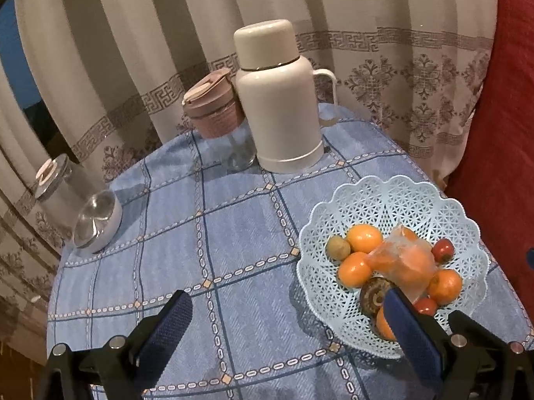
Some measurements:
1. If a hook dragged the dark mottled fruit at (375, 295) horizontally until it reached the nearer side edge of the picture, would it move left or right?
Right.
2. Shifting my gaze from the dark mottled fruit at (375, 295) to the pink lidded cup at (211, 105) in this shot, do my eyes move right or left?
Left.
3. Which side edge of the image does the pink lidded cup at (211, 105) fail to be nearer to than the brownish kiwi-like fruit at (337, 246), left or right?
Right.
